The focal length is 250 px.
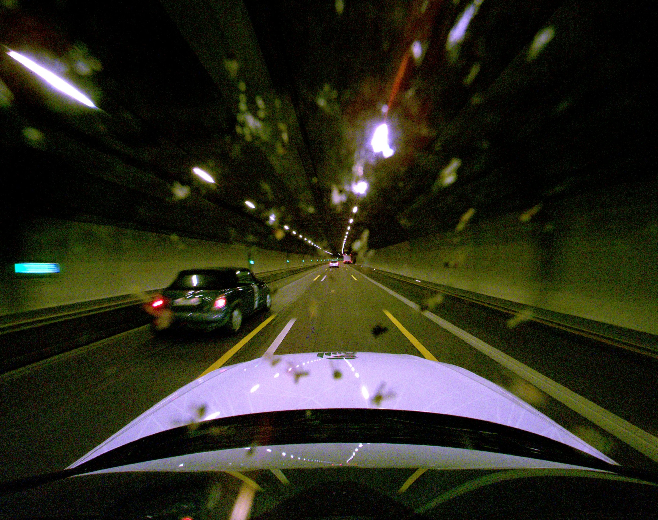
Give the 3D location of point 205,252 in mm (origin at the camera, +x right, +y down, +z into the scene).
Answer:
(-9433, -474, 18141)

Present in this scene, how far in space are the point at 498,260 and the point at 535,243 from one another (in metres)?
1.78

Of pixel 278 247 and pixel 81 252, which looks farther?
pixel 278 247

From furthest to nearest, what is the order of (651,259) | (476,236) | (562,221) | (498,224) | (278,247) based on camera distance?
(278,247) > (476,236) > (498,224) > (562,221) > (651,259)

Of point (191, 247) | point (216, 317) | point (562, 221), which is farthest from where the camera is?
point (191, 247)

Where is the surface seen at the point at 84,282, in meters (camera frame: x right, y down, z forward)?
(-9.51, 0.89, 9.38)

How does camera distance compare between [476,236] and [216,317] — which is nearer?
[216,317]

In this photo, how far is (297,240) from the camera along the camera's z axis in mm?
40517

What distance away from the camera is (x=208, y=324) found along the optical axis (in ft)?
12.4

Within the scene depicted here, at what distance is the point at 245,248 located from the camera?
1011 inches

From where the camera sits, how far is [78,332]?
452cm

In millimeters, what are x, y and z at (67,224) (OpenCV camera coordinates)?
(-9422, -1197, 8724)

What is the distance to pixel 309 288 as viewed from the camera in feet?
43.1

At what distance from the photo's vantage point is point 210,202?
45.9 feet

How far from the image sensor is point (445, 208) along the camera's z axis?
40.6 feet

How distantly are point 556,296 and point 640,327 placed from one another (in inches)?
77.6

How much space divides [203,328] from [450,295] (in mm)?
9050

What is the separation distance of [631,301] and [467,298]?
438 centimetres

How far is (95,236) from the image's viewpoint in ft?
32.2

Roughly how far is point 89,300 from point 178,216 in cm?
599

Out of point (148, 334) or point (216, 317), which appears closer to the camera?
point (148, 334)

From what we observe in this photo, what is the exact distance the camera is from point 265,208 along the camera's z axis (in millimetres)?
16795

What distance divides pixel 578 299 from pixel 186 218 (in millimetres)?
17514
